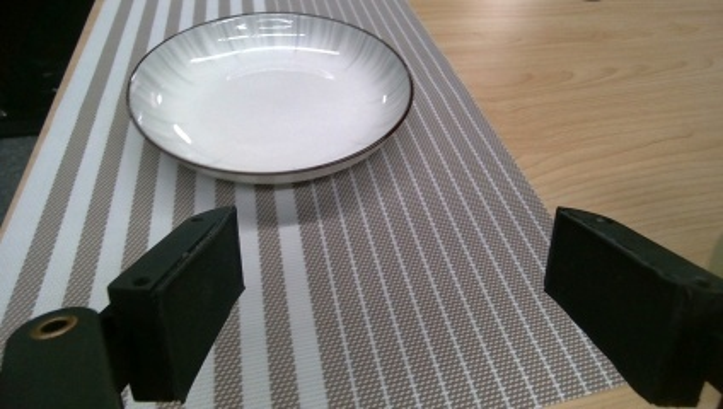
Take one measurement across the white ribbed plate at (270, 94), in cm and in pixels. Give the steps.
Actual span ≈ 17.2 cm
Edge pixels: (128, 98), (411, 98)
Span in pixels = 411 - 128 = 283 px
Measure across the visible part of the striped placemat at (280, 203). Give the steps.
Actual span ≈ 30.3 cm
Edge pixels: (17, 203), (539, 203)
Span in pixels = 539 - 17 = 522 px
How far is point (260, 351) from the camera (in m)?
0.165
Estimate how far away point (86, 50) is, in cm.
29.9
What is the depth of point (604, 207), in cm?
23.6
